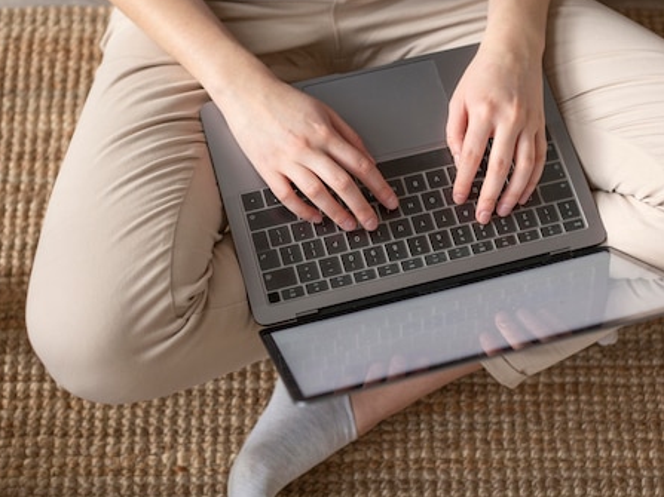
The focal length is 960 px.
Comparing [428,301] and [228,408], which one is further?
[228,408]

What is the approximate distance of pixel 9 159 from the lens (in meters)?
1.19

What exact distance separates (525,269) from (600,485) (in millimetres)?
371

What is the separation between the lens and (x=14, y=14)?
1257 millimetres

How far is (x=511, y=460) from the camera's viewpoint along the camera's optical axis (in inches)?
43.3

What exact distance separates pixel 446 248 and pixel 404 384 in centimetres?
23

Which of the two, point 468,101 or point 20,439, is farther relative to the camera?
point 20,439

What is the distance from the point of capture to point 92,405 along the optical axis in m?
1.10

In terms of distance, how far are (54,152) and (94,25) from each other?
0.60 feet

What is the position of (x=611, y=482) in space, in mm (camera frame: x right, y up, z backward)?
(318, -267, -1095)

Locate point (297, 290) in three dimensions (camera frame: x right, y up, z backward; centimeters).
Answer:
(-3, -4, -85)

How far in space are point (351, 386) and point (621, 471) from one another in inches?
20.2

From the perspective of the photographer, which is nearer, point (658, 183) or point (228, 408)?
point (658, 183)

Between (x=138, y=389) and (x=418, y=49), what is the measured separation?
0.44 meters

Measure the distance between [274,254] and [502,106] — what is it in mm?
246

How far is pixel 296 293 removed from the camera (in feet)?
2.79

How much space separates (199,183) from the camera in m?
0.88

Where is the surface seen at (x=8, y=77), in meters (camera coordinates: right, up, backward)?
(-0.41, 0.22, -1.23)

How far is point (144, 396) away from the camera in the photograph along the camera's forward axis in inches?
36.7

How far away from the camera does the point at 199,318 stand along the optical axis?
859 mm

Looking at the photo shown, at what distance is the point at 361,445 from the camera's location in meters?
1.10
